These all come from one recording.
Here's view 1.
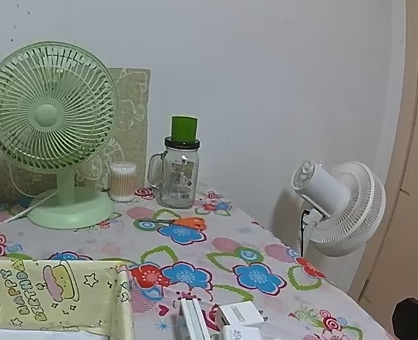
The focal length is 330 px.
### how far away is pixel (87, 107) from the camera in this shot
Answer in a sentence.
That's 47.1 cm.

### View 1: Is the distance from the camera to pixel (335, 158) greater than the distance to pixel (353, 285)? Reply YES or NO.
NO

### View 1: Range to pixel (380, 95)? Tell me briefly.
Estimated at 118.3 cm.

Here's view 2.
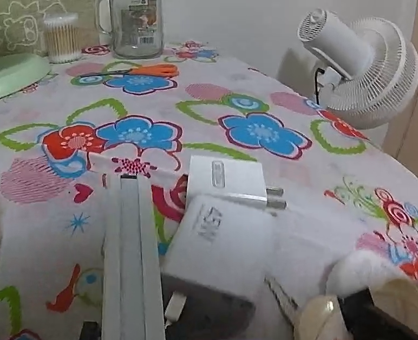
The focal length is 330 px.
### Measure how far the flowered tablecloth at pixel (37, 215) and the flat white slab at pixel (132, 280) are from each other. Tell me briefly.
Somewhere around 11.4 cm.

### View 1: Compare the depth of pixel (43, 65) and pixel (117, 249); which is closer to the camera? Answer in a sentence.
That would be pixel (43, 65).

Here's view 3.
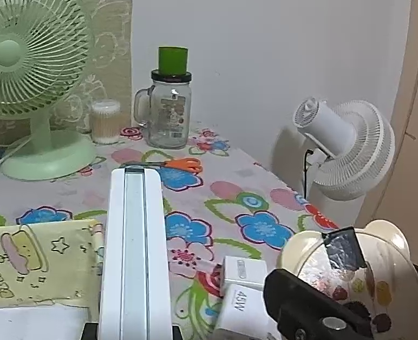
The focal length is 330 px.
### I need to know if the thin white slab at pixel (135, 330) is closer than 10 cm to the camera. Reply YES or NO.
YES

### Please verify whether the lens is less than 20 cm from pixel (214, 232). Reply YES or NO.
NO

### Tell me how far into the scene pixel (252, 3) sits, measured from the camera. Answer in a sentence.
Pixel (252, 3) sits about 74.4 cm away.

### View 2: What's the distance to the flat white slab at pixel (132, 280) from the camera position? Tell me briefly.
10.7 cm.

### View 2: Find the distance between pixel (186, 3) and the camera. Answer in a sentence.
The depth is 61.5 cm.

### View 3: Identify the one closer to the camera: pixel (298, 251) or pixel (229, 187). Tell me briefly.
Pixel (298, 251), I think.

